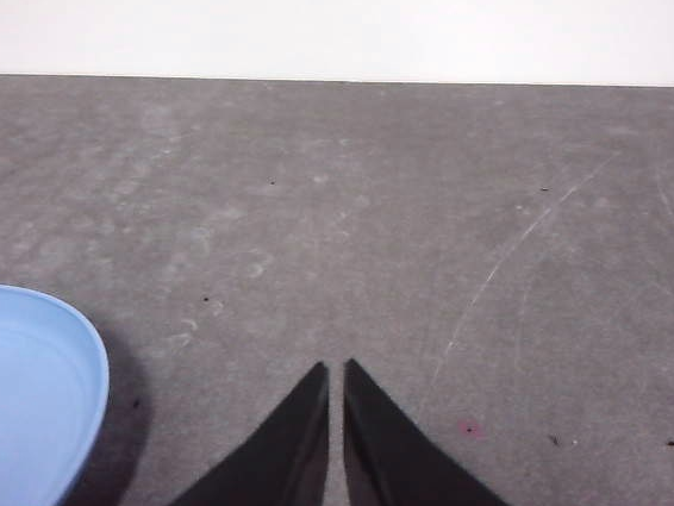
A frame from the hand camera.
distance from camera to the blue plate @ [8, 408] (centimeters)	25.9
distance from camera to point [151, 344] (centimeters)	29.7
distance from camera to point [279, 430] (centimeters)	8.9
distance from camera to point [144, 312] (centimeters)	31.9
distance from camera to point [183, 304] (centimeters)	32.6
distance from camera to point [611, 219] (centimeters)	41.4
